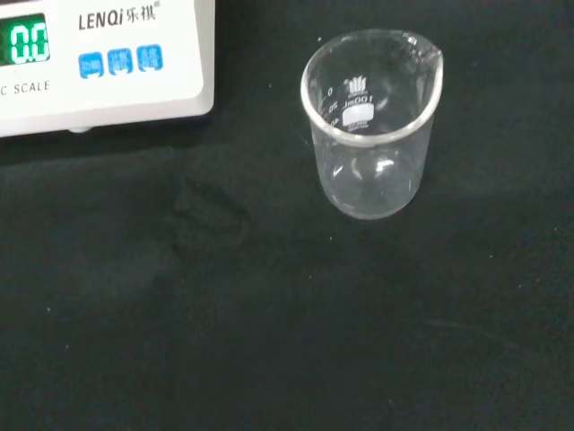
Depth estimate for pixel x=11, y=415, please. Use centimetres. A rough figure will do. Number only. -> 25
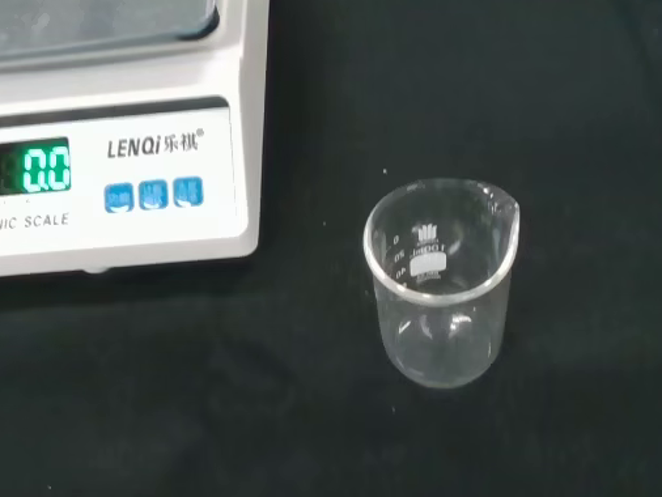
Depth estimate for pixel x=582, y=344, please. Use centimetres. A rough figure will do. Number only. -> 33
